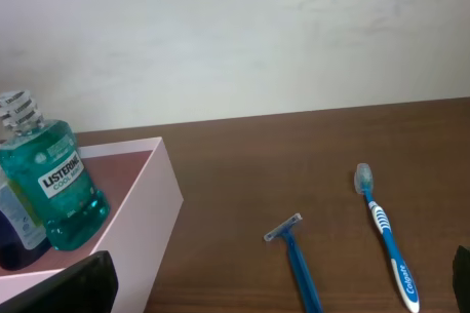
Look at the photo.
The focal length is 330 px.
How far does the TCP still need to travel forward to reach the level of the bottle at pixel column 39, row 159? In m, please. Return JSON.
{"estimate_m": 0.216}
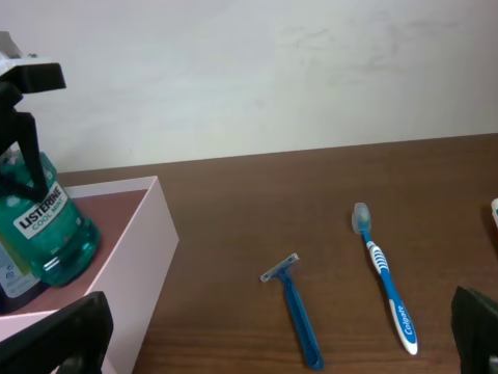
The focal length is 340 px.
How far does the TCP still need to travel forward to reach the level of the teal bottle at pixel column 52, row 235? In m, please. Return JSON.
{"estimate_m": 0.214}
